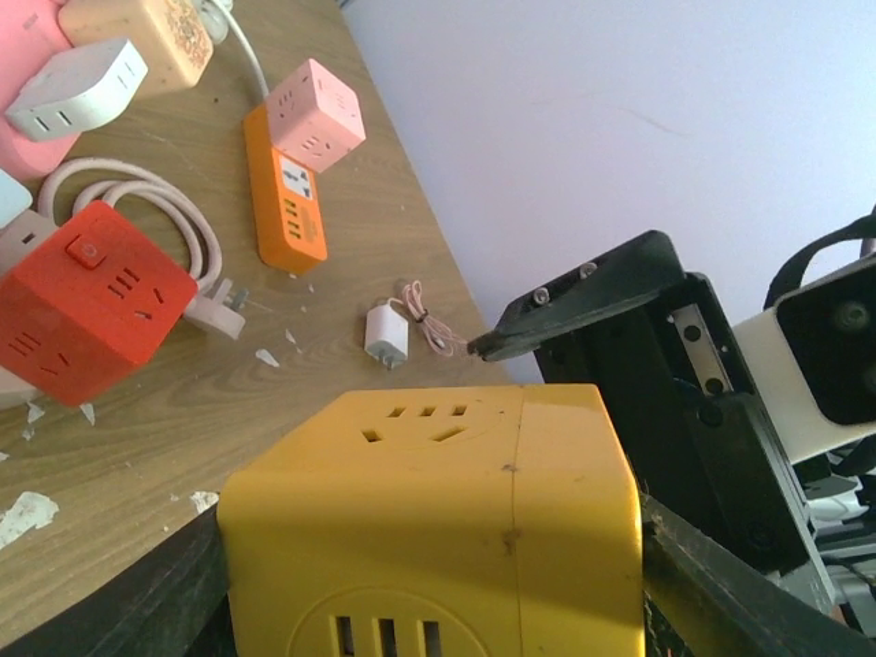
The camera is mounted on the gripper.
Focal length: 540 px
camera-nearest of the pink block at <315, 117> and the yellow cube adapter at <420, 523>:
the yellow cube adapter
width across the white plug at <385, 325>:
41 millimeters
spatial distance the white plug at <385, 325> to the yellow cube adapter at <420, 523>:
447 millimeters
